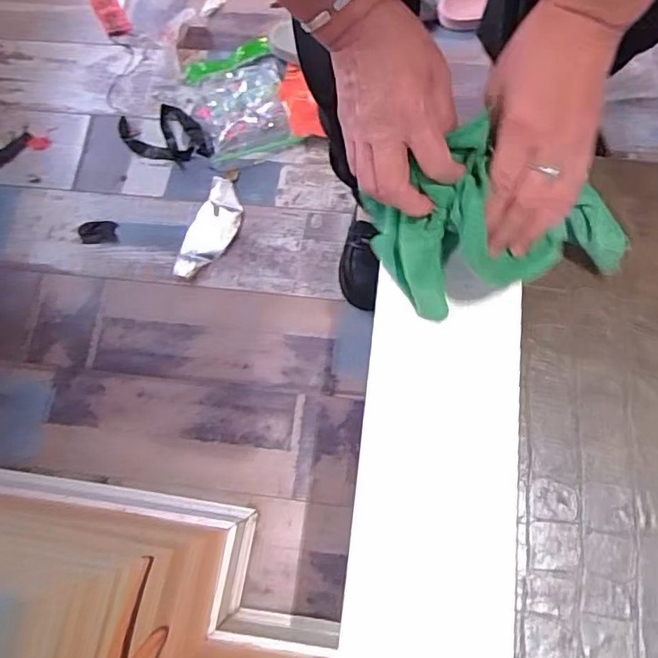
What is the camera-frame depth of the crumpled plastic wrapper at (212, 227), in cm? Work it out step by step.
Opposite edges: (232, 181), (183, 279)
Actual size across the view ≈ 19.7 cm
Size in pixels = √((232 − 183)² + (279 − 181)²) = 110 px
Focal length ≈ 560 px
Depth = focal length × actual size / size in pixels = 560 × 19.7 / 110 = 100.3 cm
